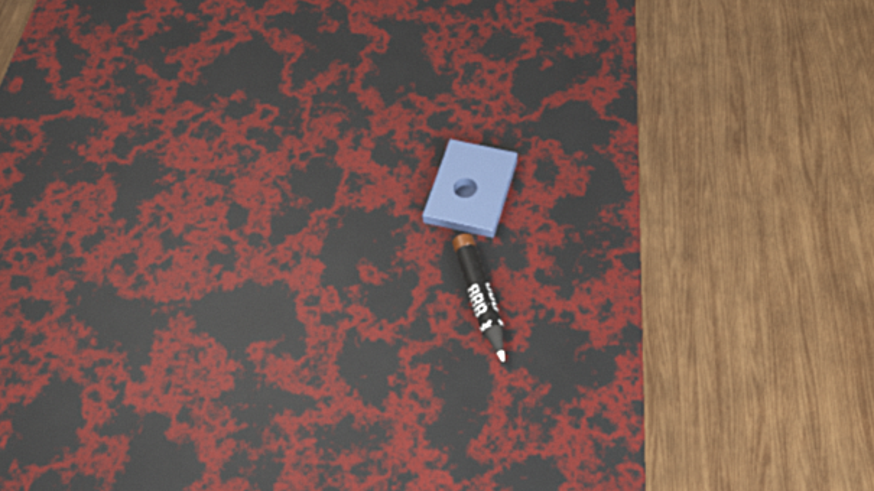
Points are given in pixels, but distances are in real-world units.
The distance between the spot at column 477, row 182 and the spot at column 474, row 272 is 9 cm.
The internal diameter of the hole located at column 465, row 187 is 2 cm.
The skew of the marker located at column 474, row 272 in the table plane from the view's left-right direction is 75°.
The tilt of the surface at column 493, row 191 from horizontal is 0°.
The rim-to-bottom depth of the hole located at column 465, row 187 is 1 cm.
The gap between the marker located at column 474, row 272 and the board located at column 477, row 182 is 1 cm.
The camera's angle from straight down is 31°.
